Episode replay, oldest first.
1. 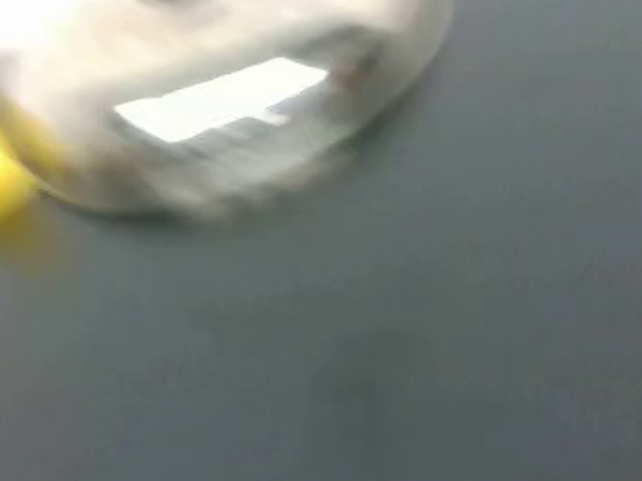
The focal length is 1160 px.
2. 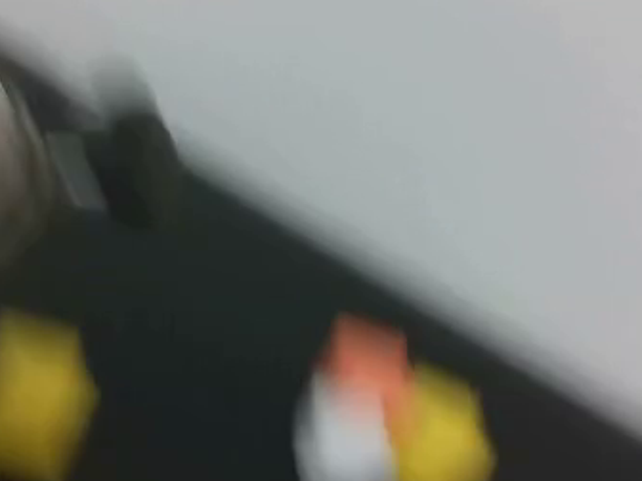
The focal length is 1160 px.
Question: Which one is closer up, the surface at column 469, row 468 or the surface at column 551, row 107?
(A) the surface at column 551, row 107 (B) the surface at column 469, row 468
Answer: B

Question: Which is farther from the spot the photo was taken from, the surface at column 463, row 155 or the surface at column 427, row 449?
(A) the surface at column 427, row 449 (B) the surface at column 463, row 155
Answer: B

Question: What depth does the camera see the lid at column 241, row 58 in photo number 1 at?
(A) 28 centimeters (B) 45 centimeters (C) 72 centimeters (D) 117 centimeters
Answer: B

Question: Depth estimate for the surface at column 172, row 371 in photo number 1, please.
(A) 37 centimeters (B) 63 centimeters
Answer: A

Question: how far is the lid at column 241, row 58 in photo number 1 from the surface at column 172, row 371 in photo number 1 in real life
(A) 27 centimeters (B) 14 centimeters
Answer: B

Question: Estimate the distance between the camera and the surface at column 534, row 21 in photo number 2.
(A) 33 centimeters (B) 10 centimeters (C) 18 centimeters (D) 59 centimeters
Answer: D

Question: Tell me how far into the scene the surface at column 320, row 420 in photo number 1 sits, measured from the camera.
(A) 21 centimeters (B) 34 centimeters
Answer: B

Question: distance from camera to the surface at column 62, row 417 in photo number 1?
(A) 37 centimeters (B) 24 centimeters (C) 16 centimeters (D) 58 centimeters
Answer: A

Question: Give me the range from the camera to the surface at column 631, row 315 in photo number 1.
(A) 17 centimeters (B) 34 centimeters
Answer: B

